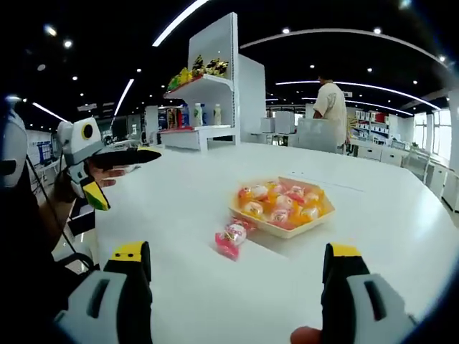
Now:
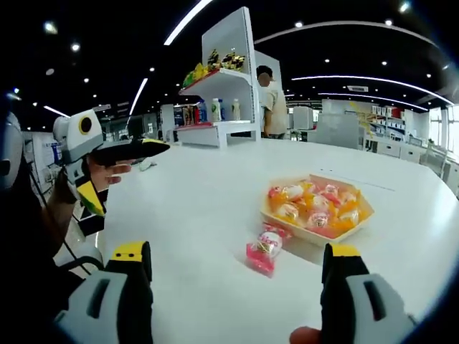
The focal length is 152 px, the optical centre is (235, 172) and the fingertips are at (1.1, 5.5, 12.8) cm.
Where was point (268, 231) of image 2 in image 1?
[234, 223]
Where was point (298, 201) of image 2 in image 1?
[265, 200]
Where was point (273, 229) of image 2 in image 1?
[239, 222]
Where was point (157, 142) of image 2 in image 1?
[149, 150]
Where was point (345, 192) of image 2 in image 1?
[309, 192]
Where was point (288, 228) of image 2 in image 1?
[252, 222]
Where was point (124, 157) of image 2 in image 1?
[120, 162]
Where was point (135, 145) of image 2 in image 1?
[130, 152]
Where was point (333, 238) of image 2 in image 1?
[290, 229]
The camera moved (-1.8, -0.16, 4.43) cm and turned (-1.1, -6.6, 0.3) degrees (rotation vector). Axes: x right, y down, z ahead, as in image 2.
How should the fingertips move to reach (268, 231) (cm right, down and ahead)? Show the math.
In image 1: (234, 223)
Lens distortion: too large to triangulate
Depth ≈ 18.9 cm
Right of the camera ≈ 4.4 cm
Down from the camera ≈ 7.8 cm
From the fingertips = (right, down, depth) - fingertips = (4.4, 7.8, 18.9) - (1.1, 5.5, 12.8) = (3.3, 2.3, 6.1) cm
Would closing now pinch that exact spot? no
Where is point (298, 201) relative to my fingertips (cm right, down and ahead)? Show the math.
In image 1: (265, 200)
Lens distortion: too large to triangulate
Depth ≈ 23.8 cm
Right of the camera ≈ 10.7 cm
Down from the camera ≈ 4.9 cm
From the fingertips = (right, down, depth) - fingertips = (10.7, 4.9, 23.8) - (1.1, 5.5, 12.8) = (9.6, -0.6, 11.0) cm
Would closing now pinch that exact spot? no
